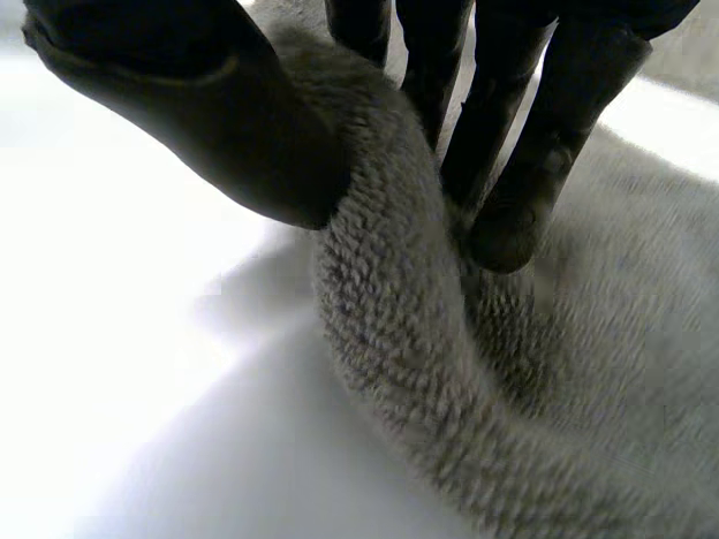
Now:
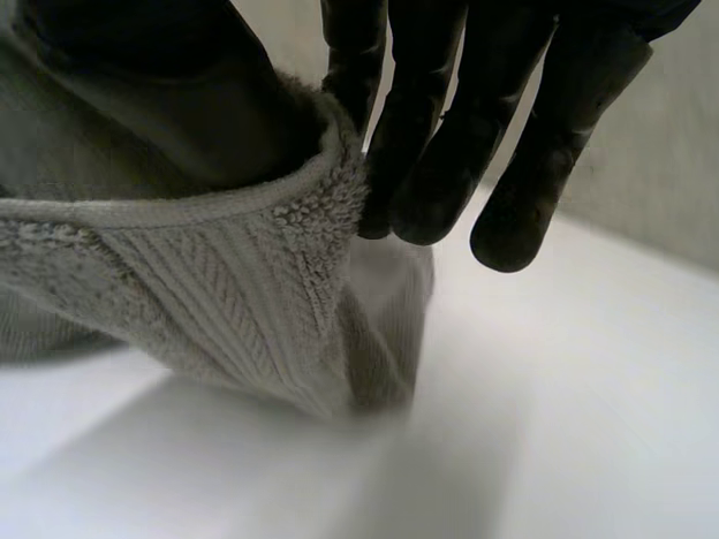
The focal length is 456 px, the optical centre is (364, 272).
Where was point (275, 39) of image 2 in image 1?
out of view
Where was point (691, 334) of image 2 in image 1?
out of view
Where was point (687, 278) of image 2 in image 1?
out of view
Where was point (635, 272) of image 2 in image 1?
out of view
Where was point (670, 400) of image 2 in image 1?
out of view
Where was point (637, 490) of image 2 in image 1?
out of view
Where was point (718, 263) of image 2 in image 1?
out of view
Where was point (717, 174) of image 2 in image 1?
out of view
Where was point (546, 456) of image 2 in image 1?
out of view
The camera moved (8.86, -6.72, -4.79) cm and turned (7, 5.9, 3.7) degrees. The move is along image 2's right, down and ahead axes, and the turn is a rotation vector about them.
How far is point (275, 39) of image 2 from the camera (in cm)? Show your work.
Match in image 1: out of view, so can't triangulate
Depth by eye ≈ 76.2 cm
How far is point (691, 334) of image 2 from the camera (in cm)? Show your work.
Match in image 1: out of view, so can't triangulate
Depth by eye ≈ 45.7 cm
